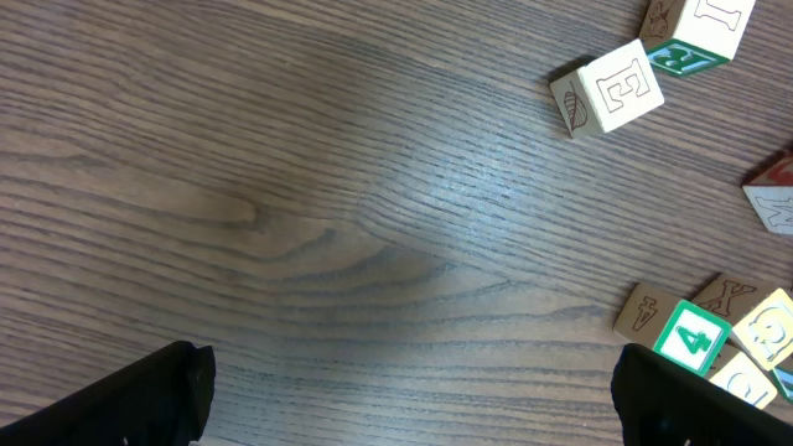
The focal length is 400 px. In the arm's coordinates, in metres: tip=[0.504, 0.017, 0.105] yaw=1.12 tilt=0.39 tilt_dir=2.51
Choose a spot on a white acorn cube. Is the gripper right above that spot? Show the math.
White acorn cube: pixel (607, 93)
Where the gripper would land: (379, 275)
Offset right in the picture ≈ 0.096 m
Offset up in the picture ≈ 0.086 m
Picture right, in the arm's axes = (cos(yaw), sin(yaw)) = (cos(1.12), sin(1.12)) = (0.436, 0.900)
Picture up, in the arm's axes = (-sin(yaw), cos(yaw)) = (-0.900, 0.436)
Move = offset right × picture right + offset up × picture up = 0.096 × (0.436, 0.900) + 0.086 × (-0.900, 0.436) = (-0.036, 0.124) m
New position = tip + move = (0.504, 0.017) + (-0.036, 0.124) = (0.468, 0.141) m
Length of the move = √((-0.036)² + 0.124²) = 0.129 m
Lined up (within 0.02 m)? 0.129 ≥ 0.02, so no
